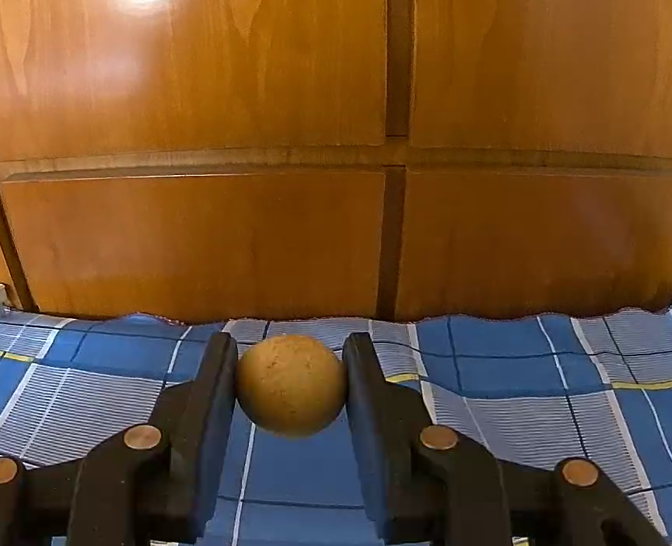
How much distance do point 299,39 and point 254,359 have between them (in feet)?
0.954

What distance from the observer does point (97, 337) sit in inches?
15.97

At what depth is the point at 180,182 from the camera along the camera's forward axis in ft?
1.257

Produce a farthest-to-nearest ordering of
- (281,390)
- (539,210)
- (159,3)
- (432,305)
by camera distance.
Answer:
(432,305) > (539,210) > (159,3) > (281,390)

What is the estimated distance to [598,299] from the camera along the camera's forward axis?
0.479m

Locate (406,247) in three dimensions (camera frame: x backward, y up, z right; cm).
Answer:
(-42.8, 2.2, 6.4)

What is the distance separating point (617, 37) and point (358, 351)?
395 millimetres

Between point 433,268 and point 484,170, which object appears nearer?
point 484,170

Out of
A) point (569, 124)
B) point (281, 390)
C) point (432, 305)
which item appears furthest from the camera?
point (432, 305)

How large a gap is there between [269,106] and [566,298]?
1.182 ft

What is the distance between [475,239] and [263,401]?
0.357m

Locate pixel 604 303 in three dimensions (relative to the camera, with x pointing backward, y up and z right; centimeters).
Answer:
(-48.3, -4.2, 30.6)

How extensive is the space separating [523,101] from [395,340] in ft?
0.762

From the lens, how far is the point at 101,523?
5.8 cm

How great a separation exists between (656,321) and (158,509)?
53.0cm

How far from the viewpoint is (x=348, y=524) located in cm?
27.6

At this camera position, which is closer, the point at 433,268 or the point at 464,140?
the point at 464,140

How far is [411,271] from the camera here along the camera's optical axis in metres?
0.442

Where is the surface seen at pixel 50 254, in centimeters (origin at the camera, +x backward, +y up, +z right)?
(-41.6, 1.2, -28.2)

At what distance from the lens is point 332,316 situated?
46.0cm

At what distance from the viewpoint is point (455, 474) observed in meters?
0.075

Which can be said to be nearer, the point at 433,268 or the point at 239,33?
the point at 239,33

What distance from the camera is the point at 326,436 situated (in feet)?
1.107
